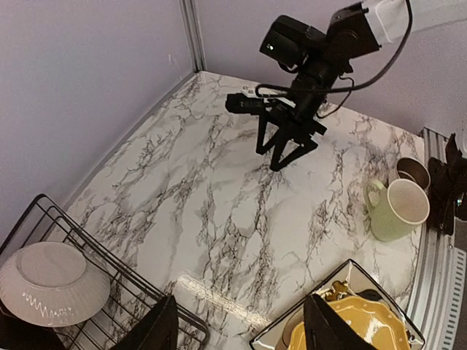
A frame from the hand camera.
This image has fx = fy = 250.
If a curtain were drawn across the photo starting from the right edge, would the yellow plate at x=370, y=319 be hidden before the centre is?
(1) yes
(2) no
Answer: (1) yes
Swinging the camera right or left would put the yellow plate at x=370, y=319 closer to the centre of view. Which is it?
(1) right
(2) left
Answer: (1) right
